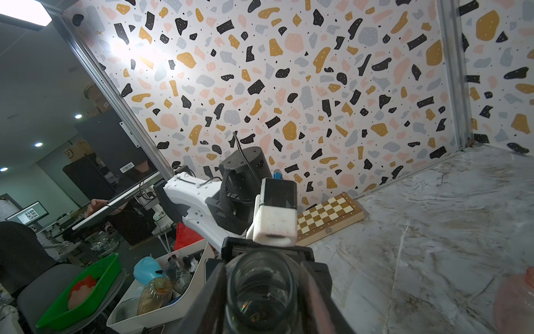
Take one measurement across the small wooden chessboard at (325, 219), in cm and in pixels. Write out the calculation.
Physical span ≈ 11.3 cm
Opposite edges: (318, 204), (331, 233)
Apparent span = √((331 − 318)² + (233 − 204)²) = 32 px
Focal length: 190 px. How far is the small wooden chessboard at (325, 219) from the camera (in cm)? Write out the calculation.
Distance = focal length × physical span ÷ apparent span = 190 × 11.3 ÷ 32 = 67.1 cm
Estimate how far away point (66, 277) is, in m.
1.129
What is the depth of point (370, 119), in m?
0.667
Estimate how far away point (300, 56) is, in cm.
61.4
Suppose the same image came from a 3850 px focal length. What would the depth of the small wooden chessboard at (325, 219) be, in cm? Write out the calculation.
Distance = focal length × physical span ÷ apparent span = 3850 × 11.3 ÷ 32 = 1359.5 cm
